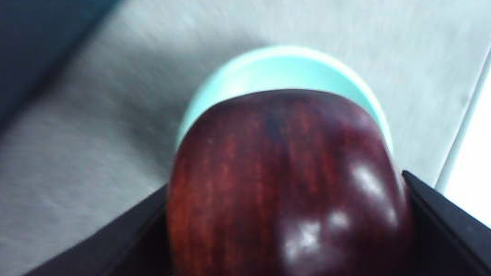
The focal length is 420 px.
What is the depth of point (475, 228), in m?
0.09
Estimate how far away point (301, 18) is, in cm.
31.3
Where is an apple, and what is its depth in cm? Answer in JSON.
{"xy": [289, 208], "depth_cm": 8.6}
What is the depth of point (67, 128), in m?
0.25
